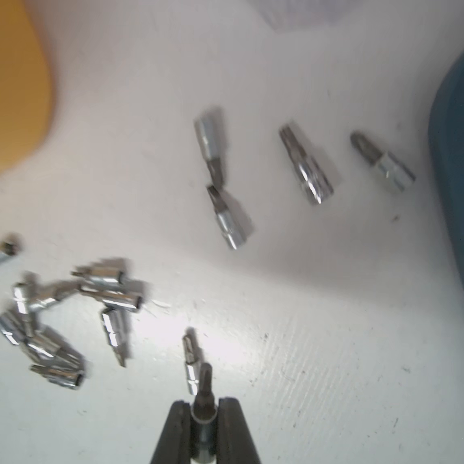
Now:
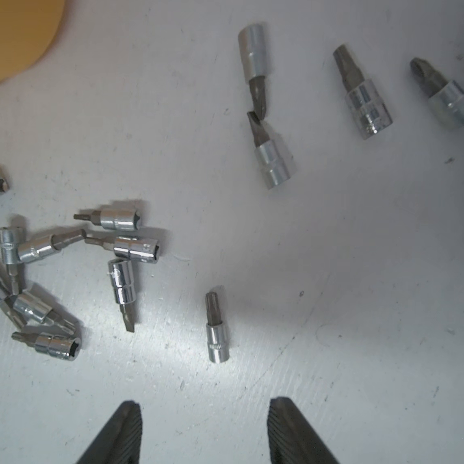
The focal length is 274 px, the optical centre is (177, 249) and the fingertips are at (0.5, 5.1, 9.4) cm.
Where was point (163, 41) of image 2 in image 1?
[133, 127]
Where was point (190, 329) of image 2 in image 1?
[172, 364]
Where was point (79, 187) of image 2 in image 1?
[74, 249]
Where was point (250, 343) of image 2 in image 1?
[225, 377]
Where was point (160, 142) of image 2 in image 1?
[137, 210]
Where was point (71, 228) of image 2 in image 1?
[71, 281]
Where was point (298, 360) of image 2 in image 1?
[268, 391]
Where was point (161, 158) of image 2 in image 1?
[138, 223]
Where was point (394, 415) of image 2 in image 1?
[358, 441]
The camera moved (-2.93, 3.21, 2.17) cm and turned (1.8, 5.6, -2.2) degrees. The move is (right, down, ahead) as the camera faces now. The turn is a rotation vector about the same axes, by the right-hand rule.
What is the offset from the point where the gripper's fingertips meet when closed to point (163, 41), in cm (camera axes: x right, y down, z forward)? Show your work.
Same point in image 1: (133, 127)
Lens distortion: small
Corrected for the turn = (133, 127) rotated by (-1.8, -5.6, 2.2) degrees = (110, 133)
Shift in y = 133 - 41 = 92 px
Pixels from centre = 133 - 249 = -116 px
Depth = (focal length * move down - pixels from centre * move ahead) / shift = (274 * 3.21 - (-116) * 2.17) / 92 = (879.54 - (-251.72)) / 92 = 1131.26 / 92 = 12.3 cm
Right of the camera: about -0.6 cm
Down from the camera: about -8.7 cm
From the fingertips = (right, down, depth) - fingertips = (-0.6, -8.7, 12.3) - (0.5, 5.1, 9.4) = (-1.1, -13.8, 2.9) cm
Is that point where the fingertips would close? no
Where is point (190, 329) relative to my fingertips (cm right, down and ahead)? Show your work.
Same point in image 1: (172, 364)
Lens distortion: small
Corrected for the turn = (172, 364) rotated by (-1.8, -5.6, 2.2) degrees = (140, 374)
Shift in x = 140 - 190 = -50 px
Pixels from centre = 140 - 177 = -37 px
Depth = (focal length * move right - pixels from centre * move ahead) / shift = (274 * (-2.93) - (-37) * 2.17) / (-50) = (-802.82 - (-80.29)) / (-50) = -722.53 / (-50) = 14.5 cm
Right of the camera: about 0.7 cm
Down from the camera: about 3.9 cm
From the fingertips = (right, down, depth) - fingertips = (0.7, 3.9, 14.5) - (0.5, 5.1, 9.4) = (0.2, -1.2, 5.1) cm
Is that point where the fingertips would close? no
